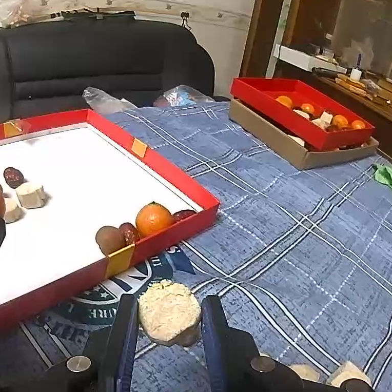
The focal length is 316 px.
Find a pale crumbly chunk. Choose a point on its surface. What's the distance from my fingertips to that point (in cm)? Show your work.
Where the fingertips would meet: pixel (169, 316), depth ≈ 12.9 cm
Pale crumbly chunk: pixel (169, 314), depth ≈ 11.3 cm
Forward = object depth - fingertip depth = 11.3 - 12.9 = -1.6 cm
Right of the fingertips ≈ 0.0 cm
Down from the fingertips ≈ -0.6 cm
Straight-line distance = sqrt(forward^2 + right^2 + down^2) = sqrt((-1.6)^2 + 0.0^2 + (-0.6)^2) = 1.7 cm
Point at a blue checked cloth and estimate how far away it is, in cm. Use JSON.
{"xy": [326, 255], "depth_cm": 32.0}
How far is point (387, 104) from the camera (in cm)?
79.6
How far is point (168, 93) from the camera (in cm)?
108.0
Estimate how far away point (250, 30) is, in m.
1.261
